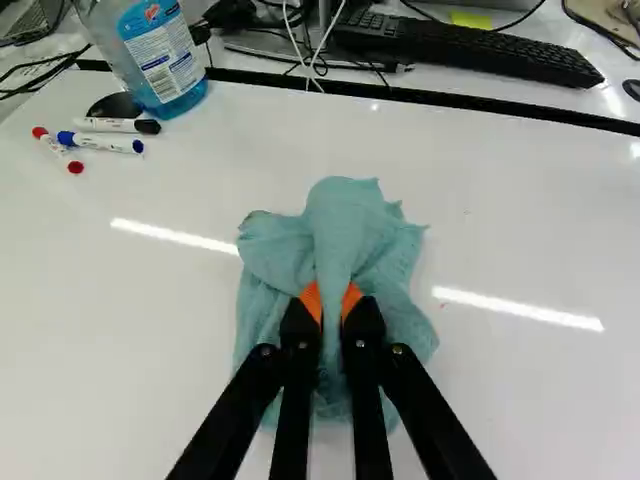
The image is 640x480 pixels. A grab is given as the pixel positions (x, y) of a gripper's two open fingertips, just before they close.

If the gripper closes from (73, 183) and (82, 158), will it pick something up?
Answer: Yes

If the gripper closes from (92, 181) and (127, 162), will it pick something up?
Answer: No

